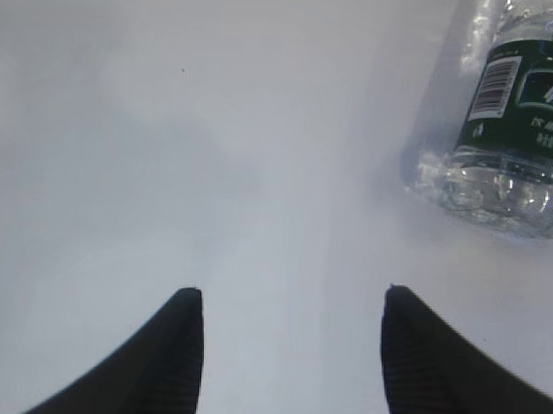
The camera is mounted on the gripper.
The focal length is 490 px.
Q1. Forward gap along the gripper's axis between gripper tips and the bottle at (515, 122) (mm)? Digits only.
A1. 120

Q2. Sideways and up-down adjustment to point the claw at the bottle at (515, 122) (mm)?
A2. 103 to the right, 23 up

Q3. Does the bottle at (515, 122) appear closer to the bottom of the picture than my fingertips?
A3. no

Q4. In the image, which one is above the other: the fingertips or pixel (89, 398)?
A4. the fingertips

